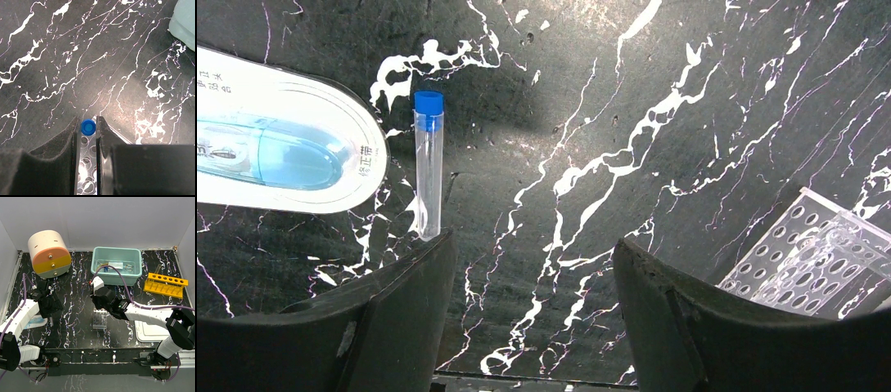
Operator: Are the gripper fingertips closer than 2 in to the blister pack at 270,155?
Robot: No
